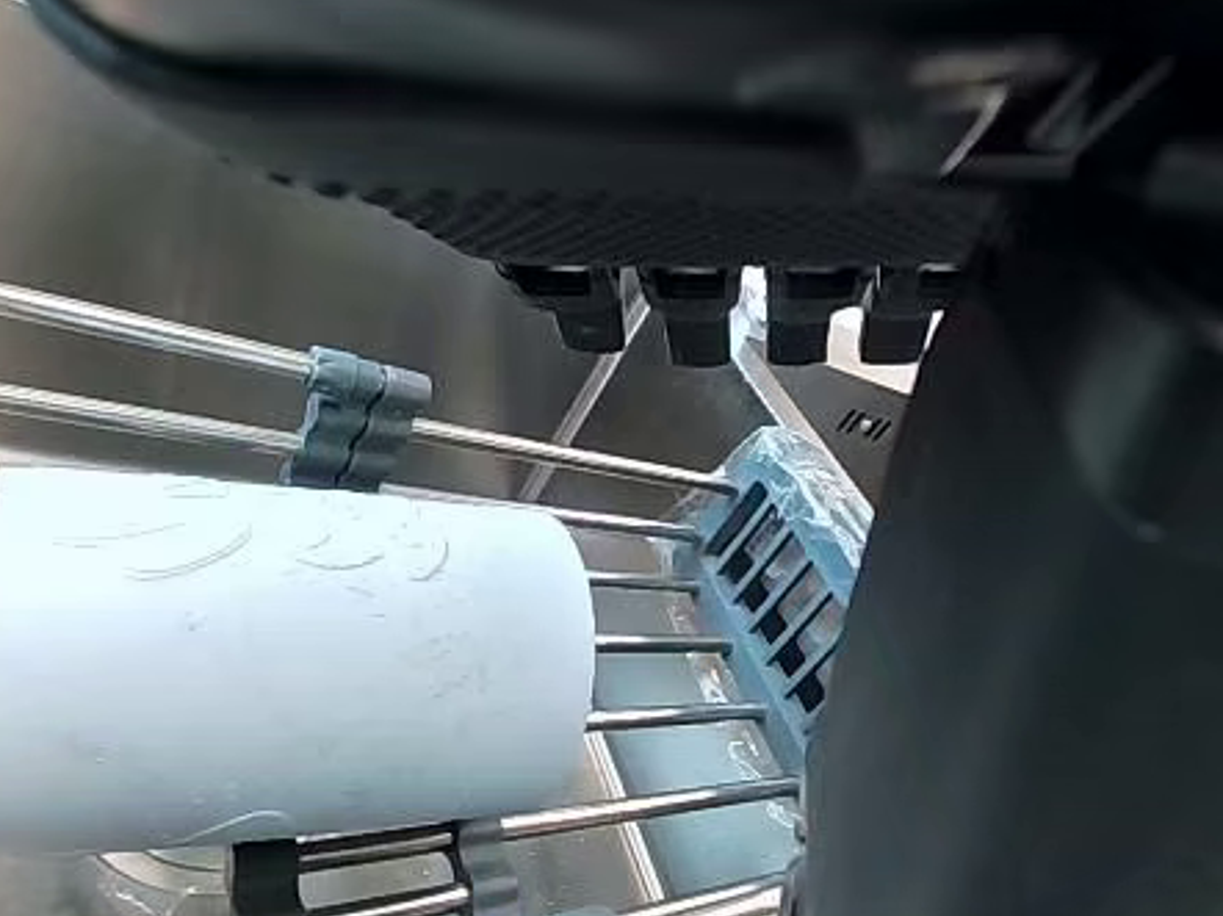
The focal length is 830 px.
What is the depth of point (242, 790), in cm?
16.9
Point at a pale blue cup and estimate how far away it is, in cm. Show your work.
Pixel: (264, 662)
Edges: (269, 838), (279, 487)
Apparent size = sqrt((279 - 269)^2 + (838 - 487)^2) = 351 px
Actual size ≈ 7.7 cm
Depth = focal length * actual size / apparent size = 830 * 7.7 / 351 = 18.2 cm
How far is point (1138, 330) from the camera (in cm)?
4.5
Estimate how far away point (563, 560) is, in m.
0.216
